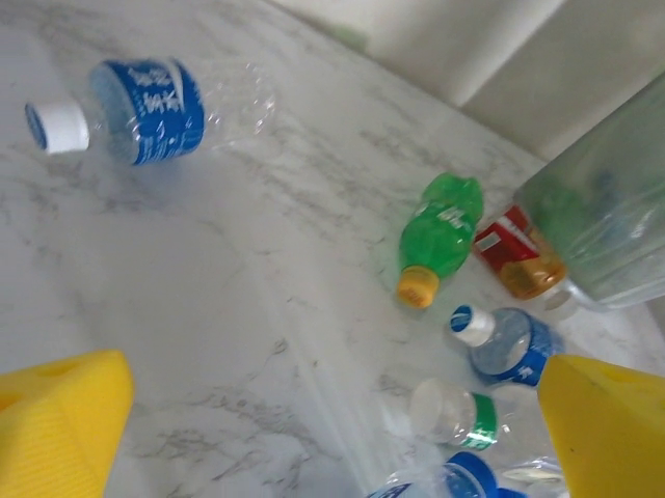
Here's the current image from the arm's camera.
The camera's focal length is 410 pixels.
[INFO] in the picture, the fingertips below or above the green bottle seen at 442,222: below
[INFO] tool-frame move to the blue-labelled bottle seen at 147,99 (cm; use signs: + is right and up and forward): (-11.0, +3.2, +17.5)
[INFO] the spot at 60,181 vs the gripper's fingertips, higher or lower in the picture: higher
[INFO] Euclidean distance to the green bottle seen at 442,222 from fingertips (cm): 26.9
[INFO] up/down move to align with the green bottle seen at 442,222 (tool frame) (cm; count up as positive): -7.8
